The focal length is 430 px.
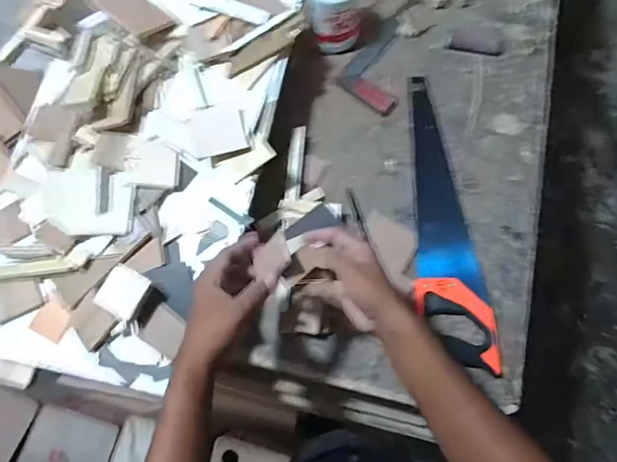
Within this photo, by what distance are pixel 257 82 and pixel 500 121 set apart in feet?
1.415

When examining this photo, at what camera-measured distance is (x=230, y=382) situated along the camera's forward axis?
3.943 feet

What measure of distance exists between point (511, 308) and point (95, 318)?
0.614m

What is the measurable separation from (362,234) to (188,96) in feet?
1.146

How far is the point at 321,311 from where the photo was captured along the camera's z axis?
67.3cm

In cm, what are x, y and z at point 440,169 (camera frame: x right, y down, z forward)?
(23.0, -10.7, 74.6)

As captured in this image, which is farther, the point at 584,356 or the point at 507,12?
the point at 584,356

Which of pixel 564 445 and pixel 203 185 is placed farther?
pixel 564 445

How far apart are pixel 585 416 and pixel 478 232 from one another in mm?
1037

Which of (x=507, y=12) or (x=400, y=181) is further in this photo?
(x=507, y=12)

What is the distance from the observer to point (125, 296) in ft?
1.919

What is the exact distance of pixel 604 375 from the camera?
1392 mm

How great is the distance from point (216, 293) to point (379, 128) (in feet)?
1.494

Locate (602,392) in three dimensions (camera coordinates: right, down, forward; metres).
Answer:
(0.947, 0.520, 1.381)

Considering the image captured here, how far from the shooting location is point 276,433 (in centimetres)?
121.7

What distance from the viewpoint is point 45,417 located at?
112.2 cm

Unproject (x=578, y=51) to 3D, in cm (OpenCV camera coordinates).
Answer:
(107.4, -71.5, 170.5)

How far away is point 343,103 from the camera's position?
0.785m

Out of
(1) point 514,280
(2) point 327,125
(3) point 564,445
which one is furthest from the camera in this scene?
(3) point 564,445

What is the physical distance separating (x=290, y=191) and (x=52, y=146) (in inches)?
14.42

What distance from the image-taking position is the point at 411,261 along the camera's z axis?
69.0 centimetres

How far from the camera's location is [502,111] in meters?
0.774

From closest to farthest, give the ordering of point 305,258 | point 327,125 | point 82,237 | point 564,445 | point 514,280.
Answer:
point 305,258
point 82,237
point 514,280
point 327,125
point 564,445
